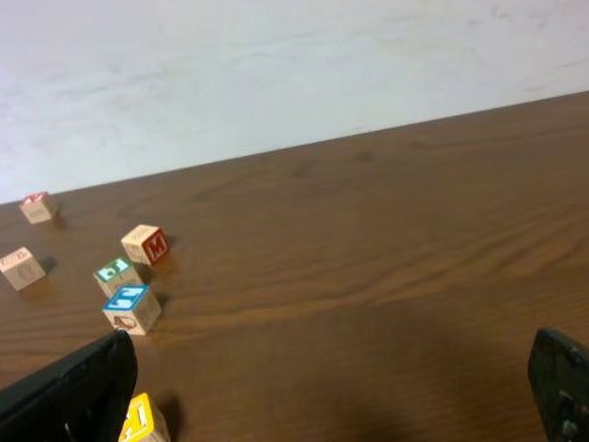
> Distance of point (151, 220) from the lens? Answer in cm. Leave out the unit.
51.5
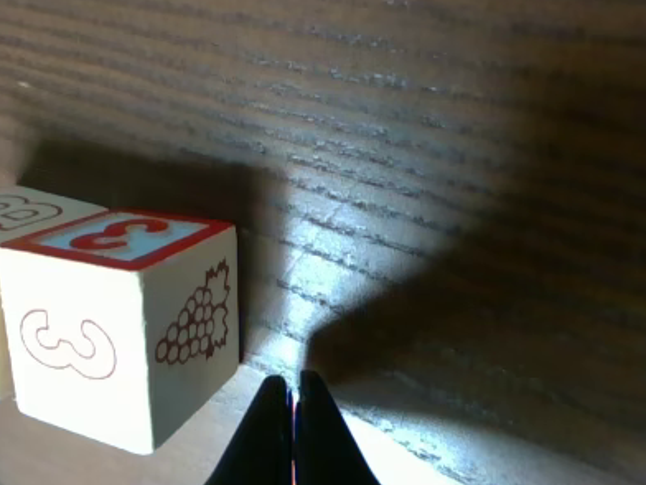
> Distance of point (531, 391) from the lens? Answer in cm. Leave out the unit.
9.0
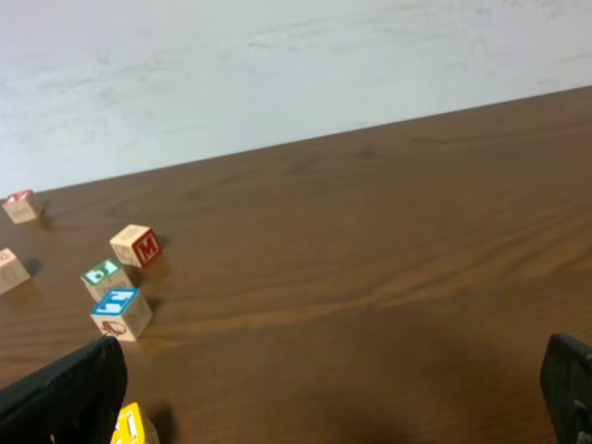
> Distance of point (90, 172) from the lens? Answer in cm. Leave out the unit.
61.8
